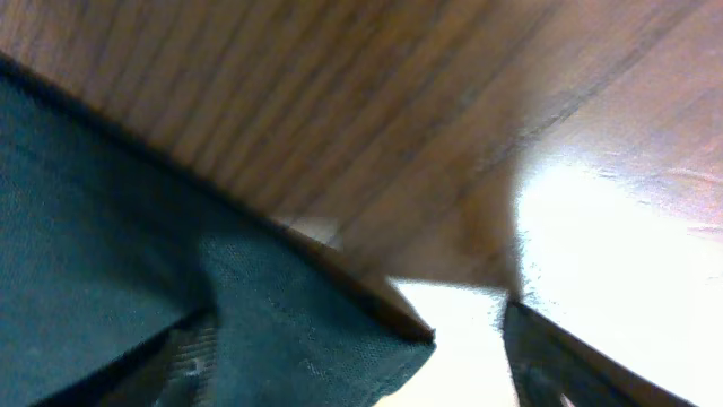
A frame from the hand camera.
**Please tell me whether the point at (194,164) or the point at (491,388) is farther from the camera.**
point at (491,388)

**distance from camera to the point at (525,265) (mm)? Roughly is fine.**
85

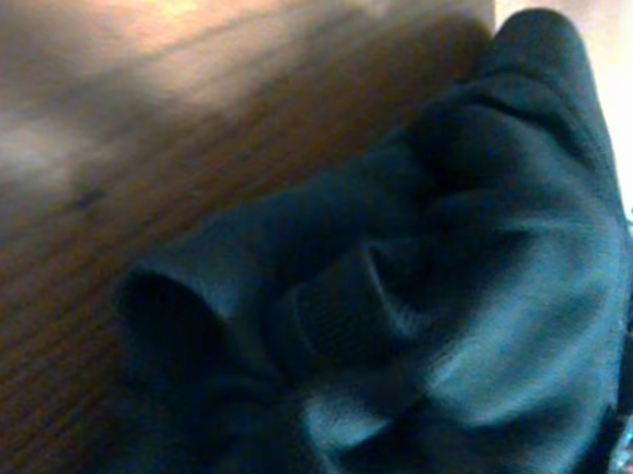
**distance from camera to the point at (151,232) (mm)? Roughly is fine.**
91

